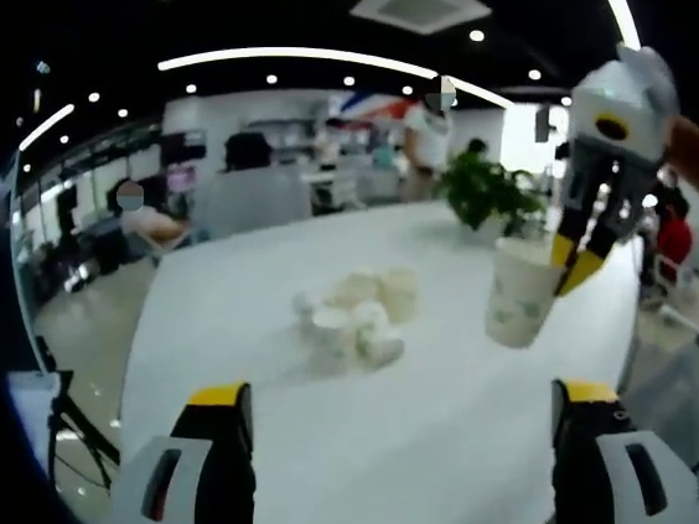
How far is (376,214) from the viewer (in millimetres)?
1203

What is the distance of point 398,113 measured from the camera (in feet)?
17.282

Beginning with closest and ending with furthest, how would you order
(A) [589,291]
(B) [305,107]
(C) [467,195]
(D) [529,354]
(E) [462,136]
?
1. (D) [529,354]
2. (A) [589,291]
3. (C) [467,195]
4. (B) [305,107]
5. (E) [462,136]

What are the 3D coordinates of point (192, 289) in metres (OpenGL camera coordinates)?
(-0.432, -0.067, -0.628)

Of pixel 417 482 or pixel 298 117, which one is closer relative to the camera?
pixel 417 482

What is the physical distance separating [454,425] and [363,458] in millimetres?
118

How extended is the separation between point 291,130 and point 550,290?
525.6 cm

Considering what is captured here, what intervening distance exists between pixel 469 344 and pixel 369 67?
598.2 centimetres

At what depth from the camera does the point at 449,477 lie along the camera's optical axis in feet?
0.643

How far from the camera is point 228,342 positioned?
434mm

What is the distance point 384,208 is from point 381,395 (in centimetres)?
110.8

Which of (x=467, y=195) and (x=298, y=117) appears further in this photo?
(x=298, y=117)

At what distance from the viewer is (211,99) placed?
12.015ft

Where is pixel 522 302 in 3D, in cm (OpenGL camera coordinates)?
(13.3, -3.2, -17.3)

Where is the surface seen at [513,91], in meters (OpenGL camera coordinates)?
(2.956, 3.394, -3.569)

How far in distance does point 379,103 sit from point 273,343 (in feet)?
19.491

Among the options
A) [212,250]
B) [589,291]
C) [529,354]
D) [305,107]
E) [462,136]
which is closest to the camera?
[529,354]

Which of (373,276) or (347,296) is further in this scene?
(373,276)

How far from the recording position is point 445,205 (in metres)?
1.407

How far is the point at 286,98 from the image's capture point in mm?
4296

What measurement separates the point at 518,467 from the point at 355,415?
0.697 feet

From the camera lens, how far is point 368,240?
0.884 metres

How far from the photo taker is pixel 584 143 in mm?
125
